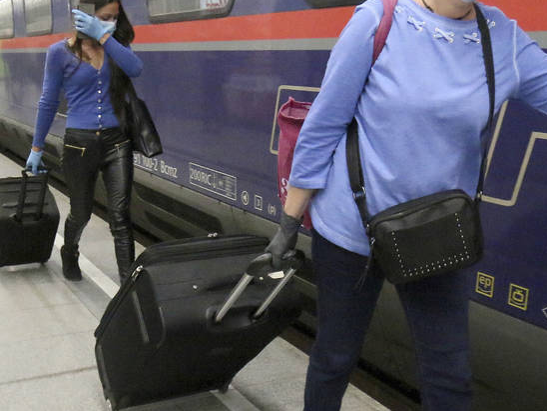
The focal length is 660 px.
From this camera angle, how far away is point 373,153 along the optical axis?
1747 mm

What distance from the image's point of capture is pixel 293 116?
2.01 meters

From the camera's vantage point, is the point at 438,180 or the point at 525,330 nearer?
the point at 438,180

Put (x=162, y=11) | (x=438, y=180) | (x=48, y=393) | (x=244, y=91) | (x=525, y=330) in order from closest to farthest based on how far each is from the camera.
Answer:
(x=438, y=180), (x=525, y=330), (x=48, y=393), (x=244, y=91), (x=162, y=11)

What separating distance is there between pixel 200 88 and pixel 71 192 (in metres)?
0.98

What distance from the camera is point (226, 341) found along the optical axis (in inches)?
89.6

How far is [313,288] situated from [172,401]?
2.80ft

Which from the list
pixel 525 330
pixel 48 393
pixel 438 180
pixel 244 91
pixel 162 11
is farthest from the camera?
pixel 162 11

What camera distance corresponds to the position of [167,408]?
2.67 m

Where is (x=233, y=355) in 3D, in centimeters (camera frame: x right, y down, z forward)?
(-15, 54, 242)

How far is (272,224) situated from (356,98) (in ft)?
5.52

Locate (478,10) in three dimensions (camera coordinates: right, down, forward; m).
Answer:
(0.52, -0.50, 1.73)

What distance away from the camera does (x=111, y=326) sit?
2.47 meters

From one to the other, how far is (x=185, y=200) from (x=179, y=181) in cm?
19

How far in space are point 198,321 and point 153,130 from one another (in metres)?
1.64

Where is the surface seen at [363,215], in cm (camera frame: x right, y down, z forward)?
(23, 3, 177)

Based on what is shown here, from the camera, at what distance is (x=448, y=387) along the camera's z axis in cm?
184

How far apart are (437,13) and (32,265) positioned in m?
3.50

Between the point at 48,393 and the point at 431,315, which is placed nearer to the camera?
the point at 431,315

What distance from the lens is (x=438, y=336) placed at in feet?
5.96

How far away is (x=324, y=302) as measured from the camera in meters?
1.98

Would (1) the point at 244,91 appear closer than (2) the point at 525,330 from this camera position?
No

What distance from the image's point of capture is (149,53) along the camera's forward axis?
4527mm
